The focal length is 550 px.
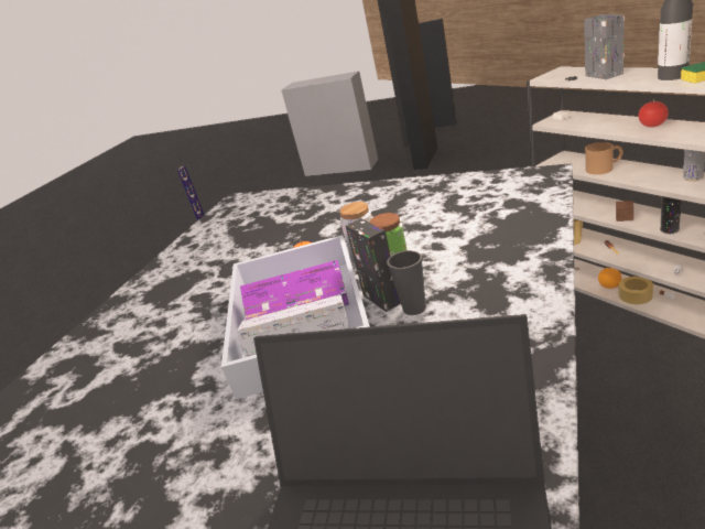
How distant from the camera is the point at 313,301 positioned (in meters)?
1.077

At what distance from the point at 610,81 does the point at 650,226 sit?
0.486m

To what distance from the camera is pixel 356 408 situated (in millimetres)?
716

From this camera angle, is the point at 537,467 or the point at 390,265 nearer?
the point at 537,467

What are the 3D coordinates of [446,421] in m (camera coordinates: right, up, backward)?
(0.119, -0.198, -0.690)

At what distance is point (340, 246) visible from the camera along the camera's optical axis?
126.9 cm

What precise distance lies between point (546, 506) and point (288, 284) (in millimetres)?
624

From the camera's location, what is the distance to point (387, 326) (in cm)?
68.8

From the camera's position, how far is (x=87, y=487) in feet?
2.823

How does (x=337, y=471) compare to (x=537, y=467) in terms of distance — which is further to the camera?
(x=337, y=471)

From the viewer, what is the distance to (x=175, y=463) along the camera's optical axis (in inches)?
33.98

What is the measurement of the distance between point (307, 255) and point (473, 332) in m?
0.662

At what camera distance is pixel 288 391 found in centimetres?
73.5

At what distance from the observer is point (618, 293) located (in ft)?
6.624

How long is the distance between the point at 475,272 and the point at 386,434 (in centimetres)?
52.1

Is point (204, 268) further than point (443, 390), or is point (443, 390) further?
point (204, 268)

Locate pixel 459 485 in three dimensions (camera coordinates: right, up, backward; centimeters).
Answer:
(13.7, -28.2, -70.1)
